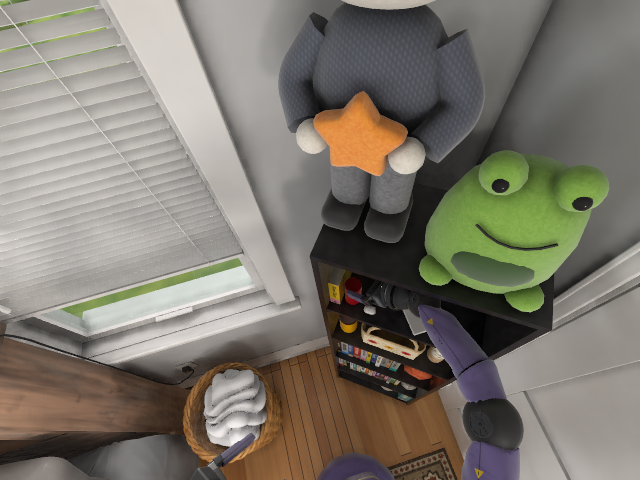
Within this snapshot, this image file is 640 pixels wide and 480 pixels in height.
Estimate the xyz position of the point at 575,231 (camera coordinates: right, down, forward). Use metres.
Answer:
(0.326, -0.011, 0.419)

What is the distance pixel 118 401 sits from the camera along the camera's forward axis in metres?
1.227

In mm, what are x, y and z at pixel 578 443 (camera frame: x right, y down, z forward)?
(638, 503, 811)

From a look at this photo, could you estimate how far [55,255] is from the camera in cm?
75.9

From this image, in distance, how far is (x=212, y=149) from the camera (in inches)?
23.53

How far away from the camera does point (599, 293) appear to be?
0.619 metres

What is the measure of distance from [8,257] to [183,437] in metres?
1.152

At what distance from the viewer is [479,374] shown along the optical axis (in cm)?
51.1

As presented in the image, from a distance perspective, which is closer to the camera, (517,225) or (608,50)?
(517,225)

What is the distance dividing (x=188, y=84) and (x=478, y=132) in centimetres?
65.5

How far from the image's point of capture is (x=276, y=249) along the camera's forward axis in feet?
3.202

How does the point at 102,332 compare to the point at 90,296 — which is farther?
the point at 102,332

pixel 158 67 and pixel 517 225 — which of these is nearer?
pixel 517 225

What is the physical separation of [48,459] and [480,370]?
44.08 inches

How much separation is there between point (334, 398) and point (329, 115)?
1.810 metres

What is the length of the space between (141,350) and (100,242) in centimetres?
64.1

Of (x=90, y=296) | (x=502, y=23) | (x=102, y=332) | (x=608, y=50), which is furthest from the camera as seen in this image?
(x=102, y=332)

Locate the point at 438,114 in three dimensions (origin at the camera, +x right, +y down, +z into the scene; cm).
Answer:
(13.9, -14.7, 38.5)

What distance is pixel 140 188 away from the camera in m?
0.658

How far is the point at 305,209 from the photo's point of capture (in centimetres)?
85.4

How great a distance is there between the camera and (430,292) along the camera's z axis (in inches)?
22.46

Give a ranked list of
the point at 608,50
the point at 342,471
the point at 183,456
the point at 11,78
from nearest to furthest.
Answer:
the point at 11,78 → the point at 608,50 → the point at 183,456 → the point at 342,471

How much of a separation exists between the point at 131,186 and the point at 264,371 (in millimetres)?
1590
